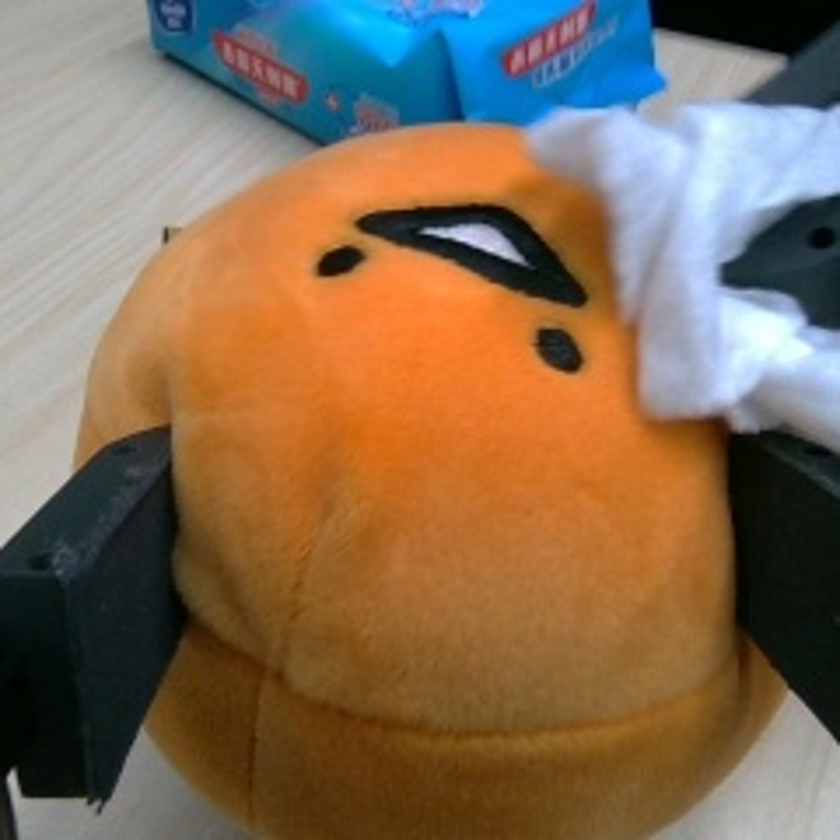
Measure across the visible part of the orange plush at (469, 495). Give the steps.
Actual size ≈ 6.0 cm
Edges: (177, 570), (719, 431)
Apparent size = √((719 − 177)² + (570 − 431)²) = 560 px
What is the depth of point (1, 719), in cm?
6.2
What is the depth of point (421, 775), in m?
0.072
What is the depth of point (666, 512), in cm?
7.5
